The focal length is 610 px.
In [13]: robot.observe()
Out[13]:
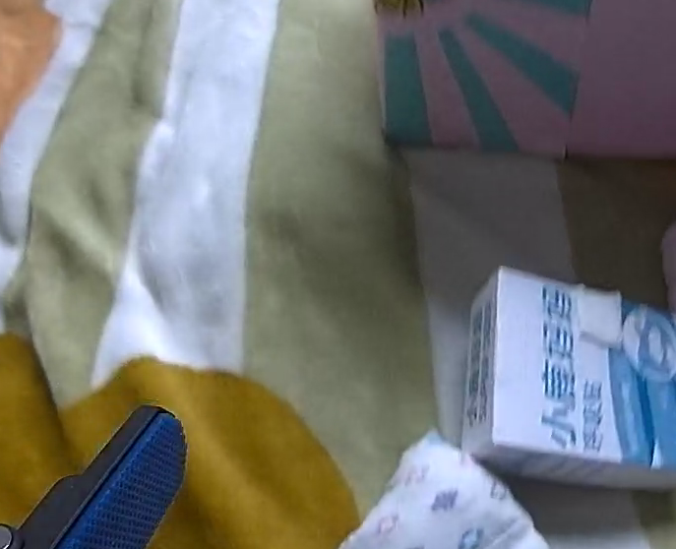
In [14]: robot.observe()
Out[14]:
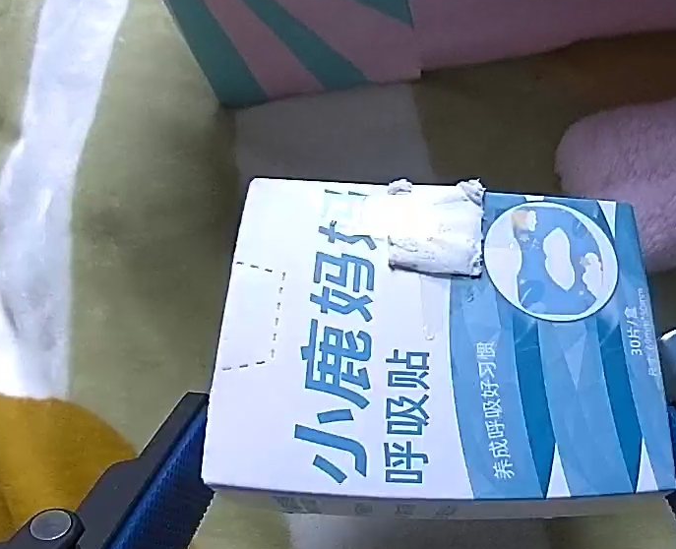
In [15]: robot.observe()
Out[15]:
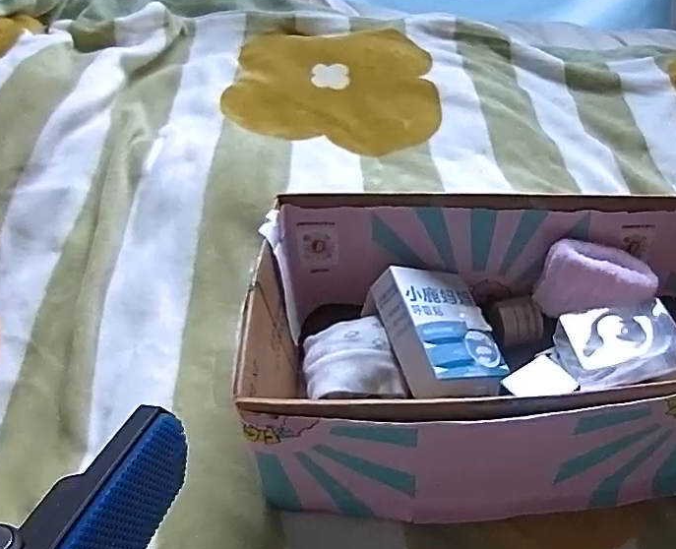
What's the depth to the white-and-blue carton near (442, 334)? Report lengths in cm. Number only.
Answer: 35.2
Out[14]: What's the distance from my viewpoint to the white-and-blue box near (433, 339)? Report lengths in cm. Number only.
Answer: 10.5
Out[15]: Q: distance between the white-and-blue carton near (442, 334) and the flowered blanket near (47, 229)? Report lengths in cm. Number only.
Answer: 31.8
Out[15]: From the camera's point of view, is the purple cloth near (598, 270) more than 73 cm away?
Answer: No
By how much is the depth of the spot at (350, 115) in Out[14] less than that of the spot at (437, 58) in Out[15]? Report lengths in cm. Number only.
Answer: 44.4
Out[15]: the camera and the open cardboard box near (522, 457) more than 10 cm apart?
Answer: Yes
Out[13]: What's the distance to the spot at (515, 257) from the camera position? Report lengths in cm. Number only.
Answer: 23.6
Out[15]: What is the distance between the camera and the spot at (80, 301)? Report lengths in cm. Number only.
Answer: 41.3
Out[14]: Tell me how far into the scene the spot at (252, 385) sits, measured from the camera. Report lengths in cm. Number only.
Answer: 10.4
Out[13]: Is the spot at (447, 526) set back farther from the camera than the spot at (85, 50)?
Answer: No
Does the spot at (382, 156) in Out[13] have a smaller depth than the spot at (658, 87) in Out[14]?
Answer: No
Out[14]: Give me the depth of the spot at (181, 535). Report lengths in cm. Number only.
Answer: 9.7
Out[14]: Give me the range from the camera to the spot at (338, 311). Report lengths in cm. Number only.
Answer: 10.8
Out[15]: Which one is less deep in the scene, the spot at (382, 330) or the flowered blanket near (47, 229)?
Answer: spot at (382, 330)
